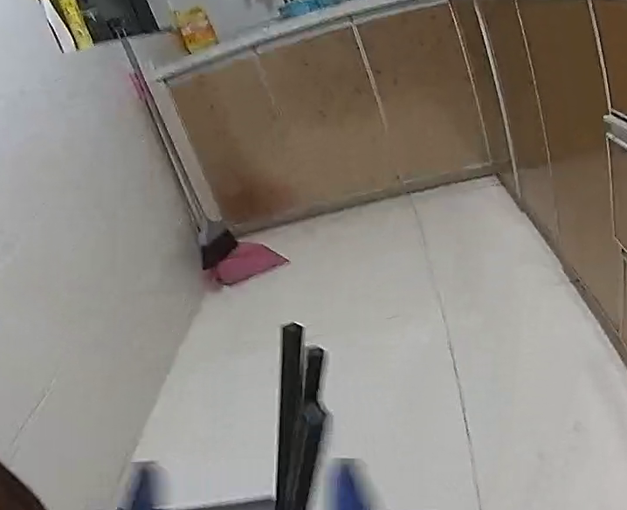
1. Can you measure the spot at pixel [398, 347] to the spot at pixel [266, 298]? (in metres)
0.56 m.
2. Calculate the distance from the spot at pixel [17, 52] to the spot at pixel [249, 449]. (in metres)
1.12 m.
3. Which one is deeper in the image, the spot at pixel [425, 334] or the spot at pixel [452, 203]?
The spot at pixel [452, 203].
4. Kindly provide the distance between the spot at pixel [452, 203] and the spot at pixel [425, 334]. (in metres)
0.80 m.
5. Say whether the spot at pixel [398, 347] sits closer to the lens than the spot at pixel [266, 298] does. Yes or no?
Yes.
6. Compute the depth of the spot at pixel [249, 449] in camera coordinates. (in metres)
1.11 m.
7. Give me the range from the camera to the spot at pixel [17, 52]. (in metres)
1.14 m.
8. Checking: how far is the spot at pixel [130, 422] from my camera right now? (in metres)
1.23 m.
